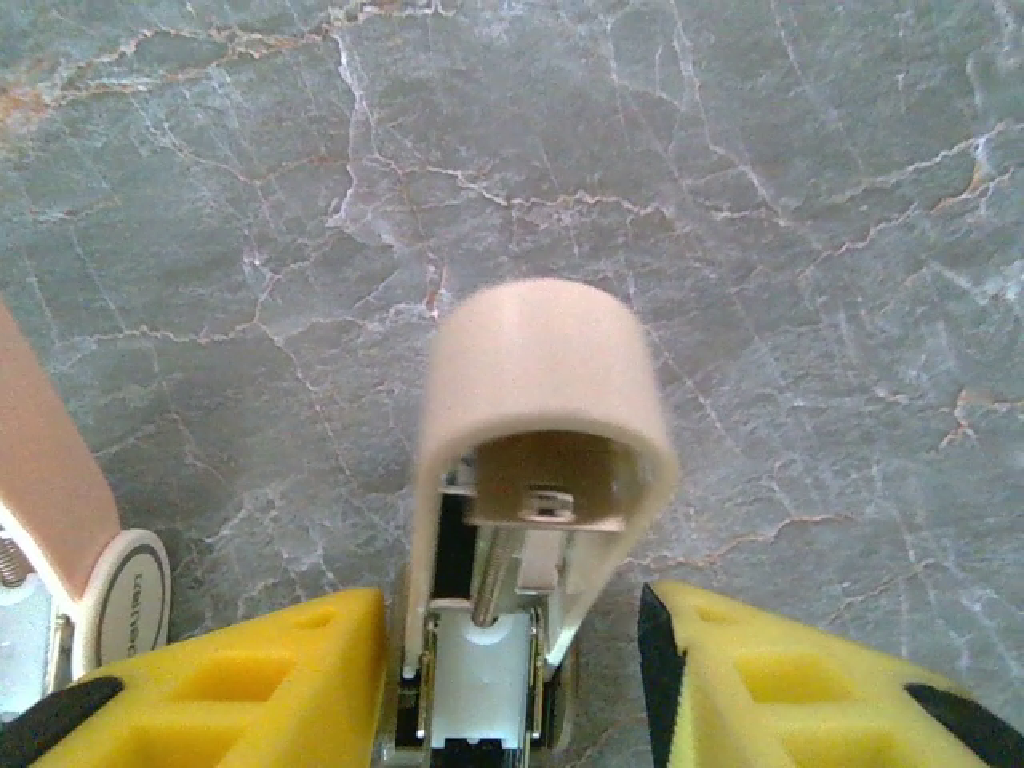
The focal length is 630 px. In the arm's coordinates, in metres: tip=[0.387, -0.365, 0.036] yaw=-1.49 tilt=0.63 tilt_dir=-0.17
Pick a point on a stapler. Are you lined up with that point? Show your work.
Stapler: at (536, 368)
Spot straight below the gripper: (512, 618)
Gap right in the picture ≈ -0.006 m, after correcting for the viewing angle (in raw pixels, the point is right of the landing spot)
Gap up in the picture ≈ 0.029 m
Picture right, in the arm's axes = (cos(yaw), sin(yaw)) = (cos(-1.49), sin(-1.49)) = (0.081, -0.997)
Picture up, in the arm's axes = (-sin(yaw), cos(yaw)) = (0.997, 0.081)
Move = gap right · picture right + gap up · picture up = -0.006 · (0.081, -0.997) + 0.029 · (0.997, 0.081) = (0.028, 0.008) m
Target = tip + move = (0.387, -0.365) + (0.028, 0.008) = (0.415, -0.357) m
Length of the move = √(0.028² + 0.008²) = 0.029 m
Lined up (within 0.02 m)? 0.029 ≥ 0.02, so no
